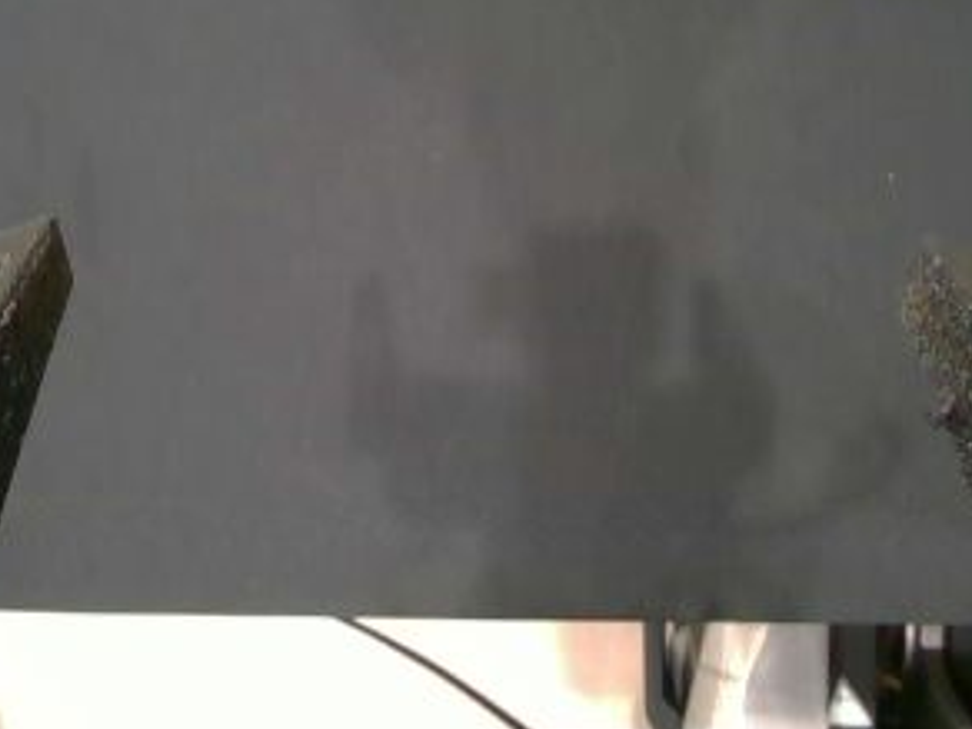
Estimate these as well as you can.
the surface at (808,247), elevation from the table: 0 millimeters
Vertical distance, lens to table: 348 millimeters
